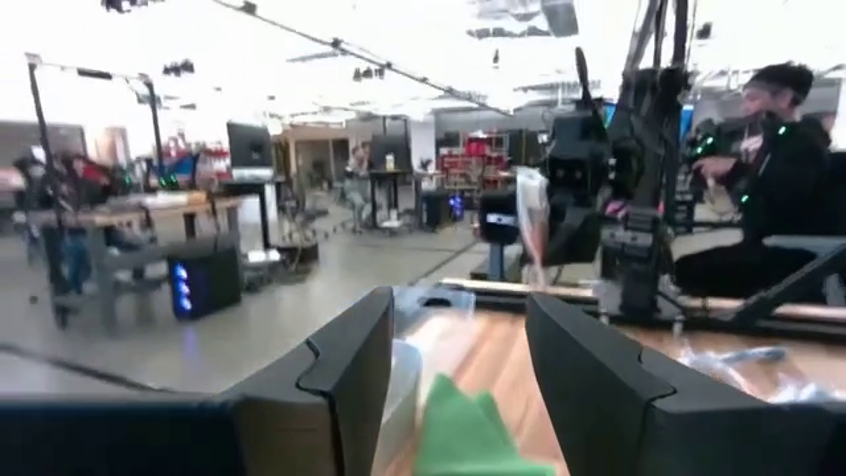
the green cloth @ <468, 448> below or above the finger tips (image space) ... below
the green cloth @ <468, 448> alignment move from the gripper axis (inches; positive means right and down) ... 1.1, 9.9
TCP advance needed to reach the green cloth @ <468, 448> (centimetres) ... 20.0
